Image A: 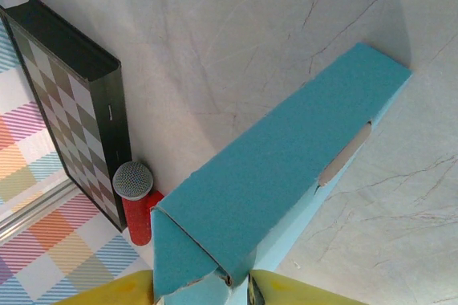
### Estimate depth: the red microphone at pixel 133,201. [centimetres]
The depth is 43.2 cm.

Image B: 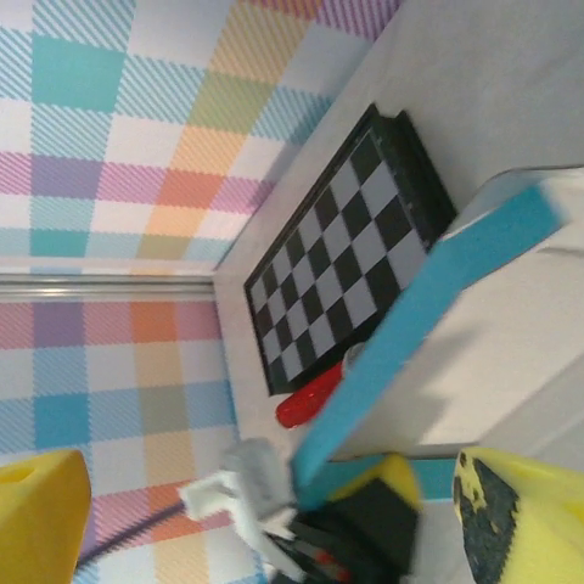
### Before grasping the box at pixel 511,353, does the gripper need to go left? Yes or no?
no

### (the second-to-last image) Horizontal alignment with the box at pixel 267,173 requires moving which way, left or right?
Right!

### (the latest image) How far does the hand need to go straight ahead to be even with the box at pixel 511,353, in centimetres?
14.2 cm ahead.

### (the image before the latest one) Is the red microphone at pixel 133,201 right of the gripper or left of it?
Left!

